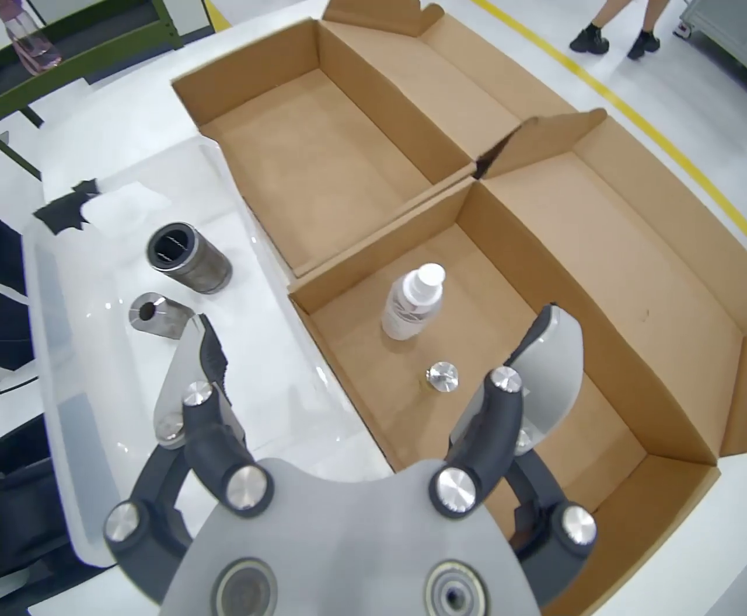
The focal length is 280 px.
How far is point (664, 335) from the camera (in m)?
0.228
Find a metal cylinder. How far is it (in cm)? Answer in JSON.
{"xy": [198, 257], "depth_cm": 25.7}
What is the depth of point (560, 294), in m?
0.251
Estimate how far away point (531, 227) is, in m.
0.247
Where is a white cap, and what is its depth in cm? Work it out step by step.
Position in the image: (429, 279)
Opposite edges: (414, 276), (440, 288)
Size in the image = √((440 − 414)² + (288 − 276)²) = 29 px
Physical size ≈ 1.7 cm
Depth = focal length × physical size ÷ size in the image = 280 × 1.7 ÷ 29 = 16.4 cm
